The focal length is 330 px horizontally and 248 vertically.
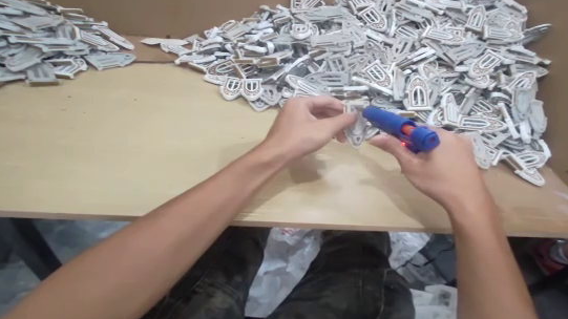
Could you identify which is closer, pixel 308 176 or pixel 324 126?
pixel 324 126

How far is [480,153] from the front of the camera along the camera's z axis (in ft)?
1.581

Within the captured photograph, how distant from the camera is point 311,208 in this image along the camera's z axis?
1.253ft

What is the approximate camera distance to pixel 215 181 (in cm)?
32.0

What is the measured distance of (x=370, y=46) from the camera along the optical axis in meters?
0.563

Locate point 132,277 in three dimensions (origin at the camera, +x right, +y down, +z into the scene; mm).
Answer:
(-108, 113, 271)

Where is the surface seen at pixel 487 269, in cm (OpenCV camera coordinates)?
(17.9, 12.9, 28.4)

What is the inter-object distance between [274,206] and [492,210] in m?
0.220

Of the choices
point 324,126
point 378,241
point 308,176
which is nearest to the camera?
point 324,126

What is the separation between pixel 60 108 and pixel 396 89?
483mm

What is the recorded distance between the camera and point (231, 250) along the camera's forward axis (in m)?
0.478

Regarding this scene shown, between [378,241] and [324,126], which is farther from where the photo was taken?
[378,241]

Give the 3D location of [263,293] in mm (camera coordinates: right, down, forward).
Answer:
(-47, 456, 915)

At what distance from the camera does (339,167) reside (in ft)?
1.482

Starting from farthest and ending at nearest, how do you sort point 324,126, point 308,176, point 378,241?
point 378,241
point 308,176
point 324,126

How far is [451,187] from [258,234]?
0.324 meters

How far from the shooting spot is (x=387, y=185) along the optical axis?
0.431 m

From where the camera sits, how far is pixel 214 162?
0.426 m

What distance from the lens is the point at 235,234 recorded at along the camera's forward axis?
49.9cm

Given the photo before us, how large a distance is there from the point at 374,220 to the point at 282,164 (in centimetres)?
13.8

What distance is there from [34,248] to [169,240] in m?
0.516

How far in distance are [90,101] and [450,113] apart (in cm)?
54.5
